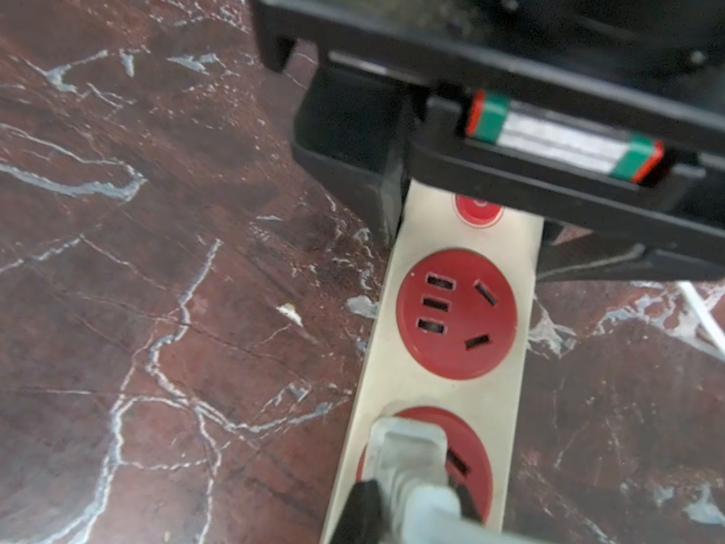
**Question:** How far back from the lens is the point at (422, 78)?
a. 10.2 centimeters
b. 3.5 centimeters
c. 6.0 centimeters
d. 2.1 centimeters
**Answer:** c

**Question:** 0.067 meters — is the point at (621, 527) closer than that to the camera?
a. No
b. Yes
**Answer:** a

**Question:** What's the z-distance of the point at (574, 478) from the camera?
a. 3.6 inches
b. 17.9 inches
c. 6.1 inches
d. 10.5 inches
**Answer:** c

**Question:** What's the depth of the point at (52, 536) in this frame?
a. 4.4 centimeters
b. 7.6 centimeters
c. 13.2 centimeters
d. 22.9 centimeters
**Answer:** c

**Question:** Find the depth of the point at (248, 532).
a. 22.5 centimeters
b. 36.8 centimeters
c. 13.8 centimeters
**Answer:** c

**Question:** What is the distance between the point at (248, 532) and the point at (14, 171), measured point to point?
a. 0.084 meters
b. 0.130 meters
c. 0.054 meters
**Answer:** b

